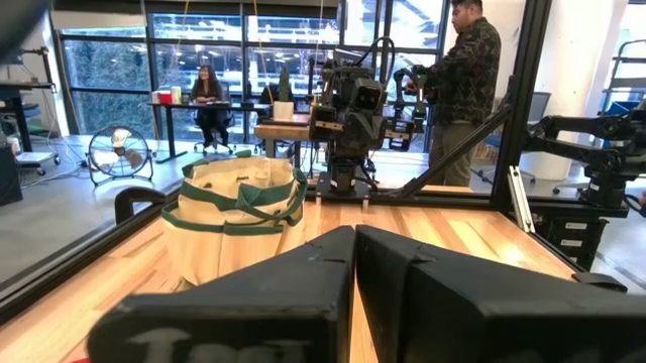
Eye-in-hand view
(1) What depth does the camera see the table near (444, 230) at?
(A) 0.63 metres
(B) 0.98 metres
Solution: (A) 0.63 metres
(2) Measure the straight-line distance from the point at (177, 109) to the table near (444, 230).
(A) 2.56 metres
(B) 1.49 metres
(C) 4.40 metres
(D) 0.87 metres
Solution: (C) 4.40 metres
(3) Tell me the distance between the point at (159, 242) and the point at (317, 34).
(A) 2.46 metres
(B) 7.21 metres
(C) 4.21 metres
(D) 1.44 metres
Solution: (C) 4.21 metres
